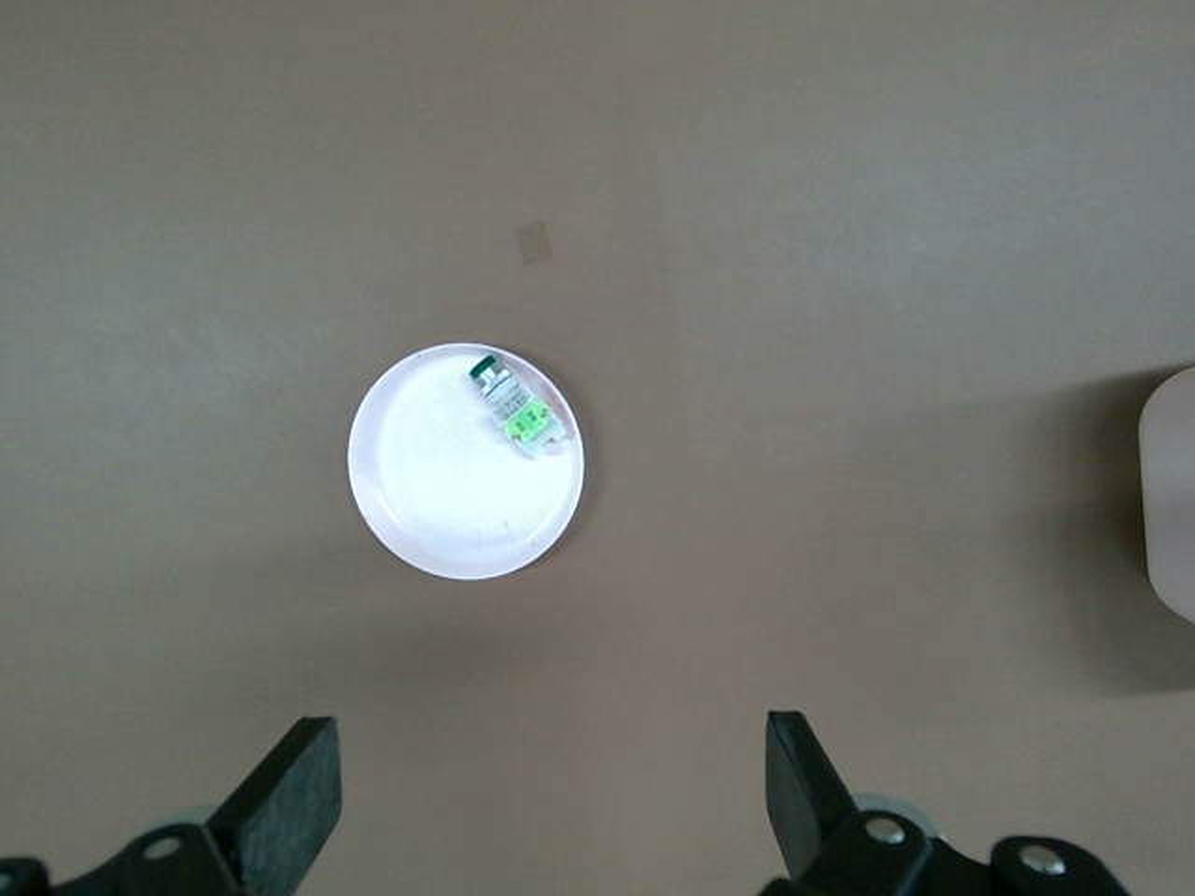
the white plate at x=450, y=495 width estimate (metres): 0.185
